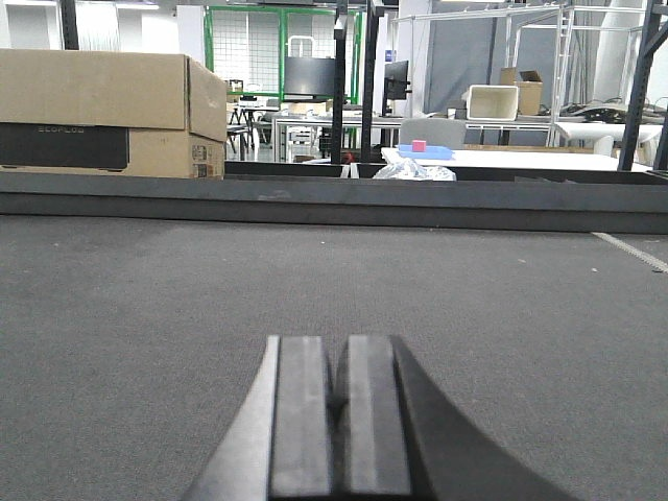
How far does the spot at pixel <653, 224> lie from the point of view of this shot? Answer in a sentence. Looking through the camera, the spot at pixel <653, 224> is about 92.9 cm away.
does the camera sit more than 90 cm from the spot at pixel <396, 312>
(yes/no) no
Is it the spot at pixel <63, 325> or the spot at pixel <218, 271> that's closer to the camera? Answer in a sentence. Measured from the camera, the closer of the spot at pixel <63, 325> and the spot at pixel <218, 271> is the spot at pixel <63, 325>.
